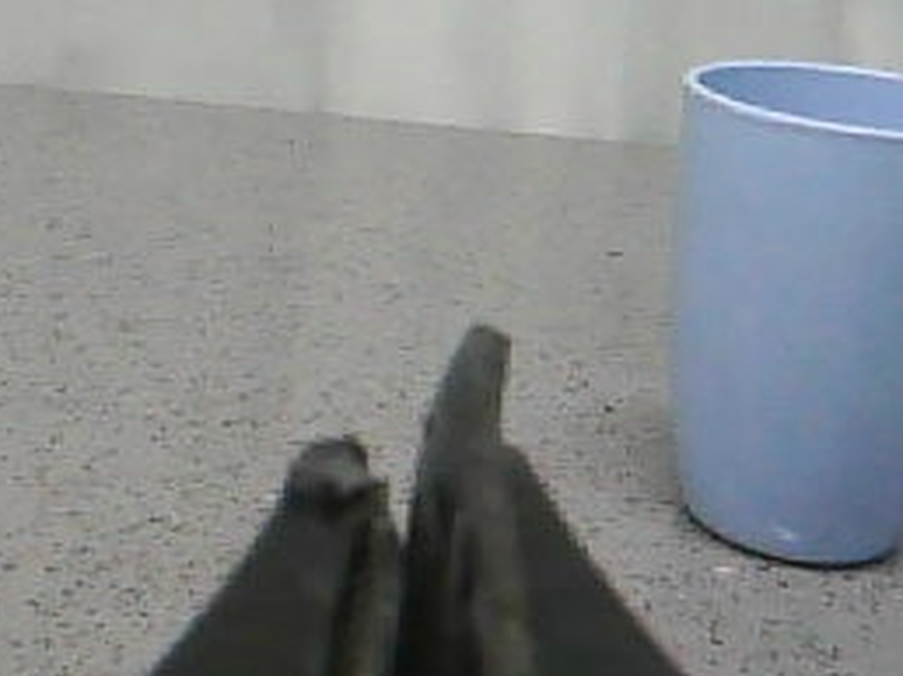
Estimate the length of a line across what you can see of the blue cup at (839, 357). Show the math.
Real size ≈ 12.1 cm
Edge pixels: (821, 563), (866, 71)
Size in the image = sqrt((866 - 821)^2 + (563 - 71)^2) = 494 px
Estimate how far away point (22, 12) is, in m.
0.788
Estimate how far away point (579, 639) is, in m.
0.092
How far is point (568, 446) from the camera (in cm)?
45.5
